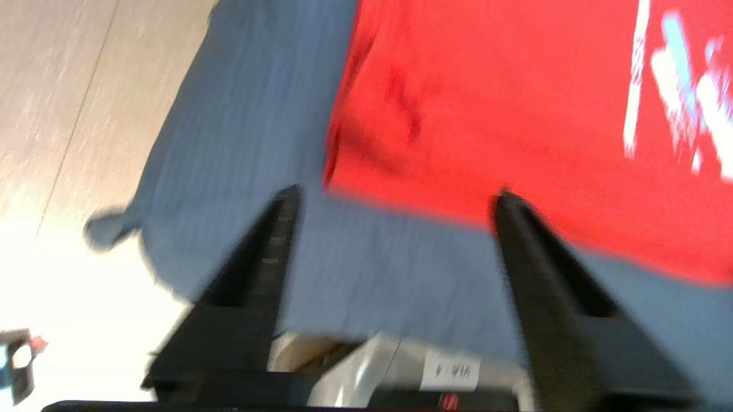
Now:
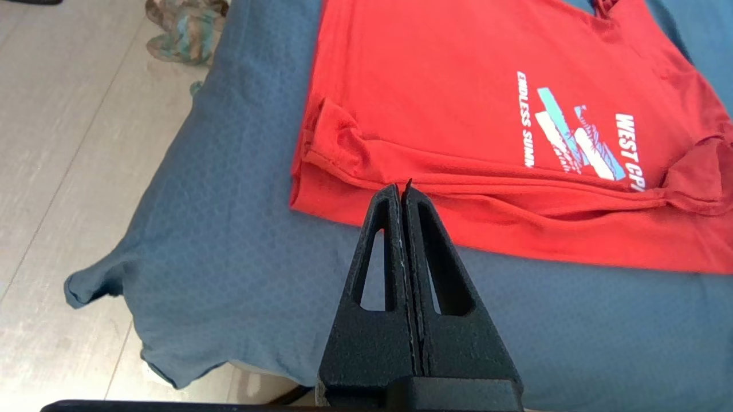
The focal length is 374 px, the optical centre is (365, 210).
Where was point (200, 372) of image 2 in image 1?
hidden
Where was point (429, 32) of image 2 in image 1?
out of view
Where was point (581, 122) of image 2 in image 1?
[709, 67]
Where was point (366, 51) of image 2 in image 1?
out of view
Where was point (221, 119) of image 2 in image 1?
[240, 59]
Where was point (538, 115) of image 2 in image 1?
[655, 56]
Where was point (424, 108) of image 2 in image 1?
[505, 48]
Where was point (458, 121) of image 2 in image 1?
[547, 67]
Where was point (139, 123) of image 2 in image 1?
[164, 18]
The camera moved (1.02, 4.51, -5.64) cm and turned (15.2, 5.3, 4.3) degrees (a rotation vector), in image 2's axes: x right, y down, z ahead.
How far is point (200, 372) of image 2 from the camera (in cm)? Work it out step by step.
In image 1: hidden, so can't triangulate
Depth by eye ≈ 33.5 cm
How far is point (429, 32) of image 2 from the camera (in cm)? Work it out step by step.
In image 1: out of view, so can't triangulate
Depth by eye ≈ 34.7 cm
